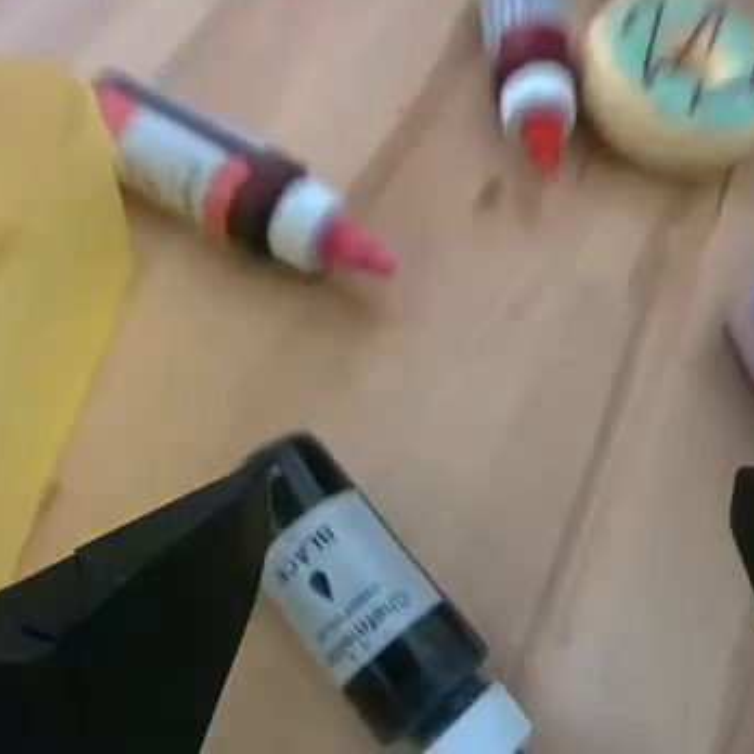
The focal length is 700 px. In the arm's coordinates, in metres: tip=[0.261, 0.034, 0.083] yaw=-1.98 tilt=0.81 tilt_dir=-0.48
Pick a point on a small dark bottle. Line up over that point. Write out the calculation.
Small dark bottle: pixel (391, 638)
Spot straight below the gripper: (454, 595)
Error right in the picture ≈ -0.018 m
Error up in the picture ≈ -0.016 m
Picture right, in the arm's axes = (cos(yaw), sin(yaw)) = (cos(-1.98), sin(-1.98)) = (-0.398, -0.917)
Picture up, in the arm's axes = (-sin(yaw), cos(yaw)) = (0.917, -0.398)
Move = error right × picture right + error up × picture up = -0.018 × (-0.398, -0.917) + (-0.016) × (0.917, -0.398) = (-0.008, 0.023) m
New position = tip + move = (0.261, 0.034) + (-0.008, 0.023) = (0.253, 0.057) m
Length of the move = √((-0.008)² + 0.023²) = 0.024 m
Lined up already (within 0.02 m)? 0.024 ≥ 0.02, so no
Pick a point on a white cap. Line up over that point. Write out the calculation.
White cap: pixel (488, 718)
Spot straight below the gripper: (454, 595)
Error right in the picture ≈ 0.005 m
Error up in the picture ≈ -0.033 m
Picture right, in the arm's axes = (cos(yaw), sin(yaw)) = (cos(-1.98), sin(-1.98)) = (-0.398, -0.917)
Picture up, in the arm's axes = (-sin(yaw), cos(yaw)) = (0.917, -0.398)
Move = error right × picture right + error up × picture up = 0.005 × (-0.398, -0.917) + (-0.033) × (0.917, -0.398) = (-0.032, 0.009) m
New position = tip + move = (0.261, 0.034) + (-0.032, 0.009) = (0.229, 0.043) m
Length of the move = √((-0.032)² + 0.009²) = 0.033 m
Lined up already (within 0.02 m)? 0.033 ≥ 0.02, so no
